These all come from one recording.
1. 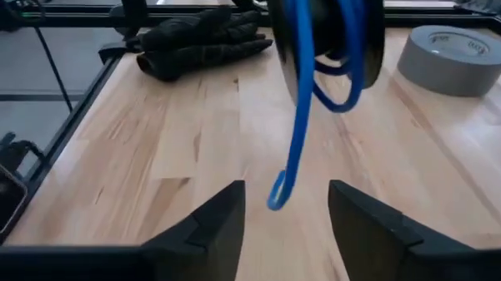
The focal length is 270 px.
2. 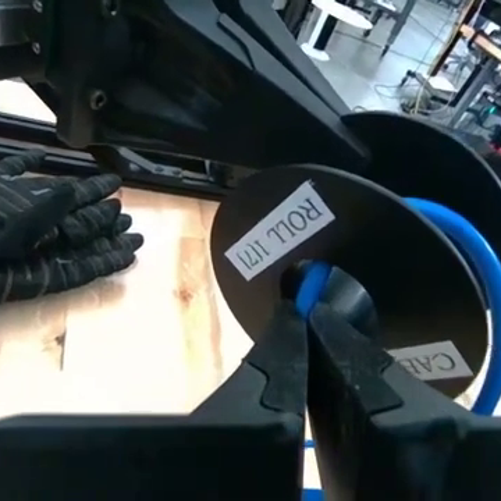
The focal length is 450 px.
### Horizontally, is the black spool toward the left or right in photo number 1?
right

